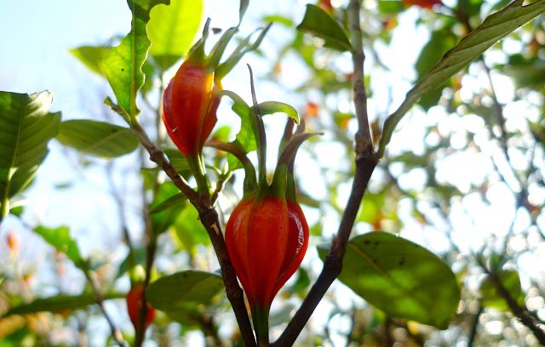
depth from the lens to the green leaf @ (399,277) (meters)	0.191
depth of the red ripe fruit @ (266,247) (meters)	0.149
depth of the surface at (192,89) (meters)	0.158
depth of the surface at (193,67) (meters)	0.161
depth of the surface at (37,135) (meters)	0.194
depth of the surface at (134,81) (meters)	0.172
